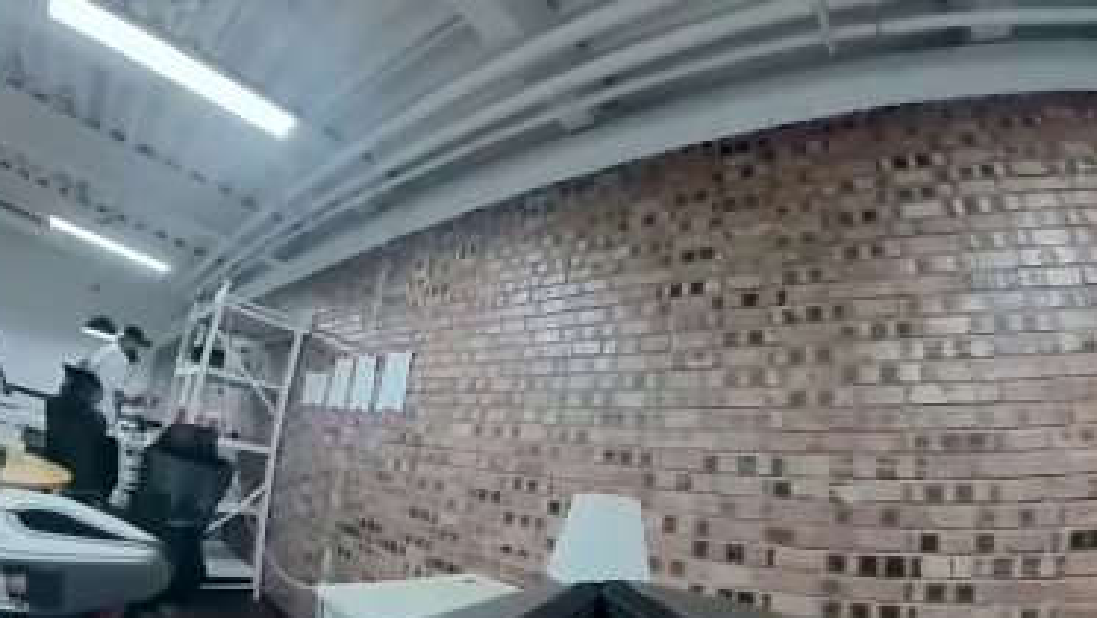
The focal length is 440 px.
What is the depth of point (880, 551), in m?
0.93
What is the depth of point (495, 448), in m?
1.62
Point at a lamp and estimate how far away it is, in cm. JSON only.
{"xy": [601, 540], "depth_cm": 83.0}
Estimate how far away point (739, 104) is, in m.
1.50
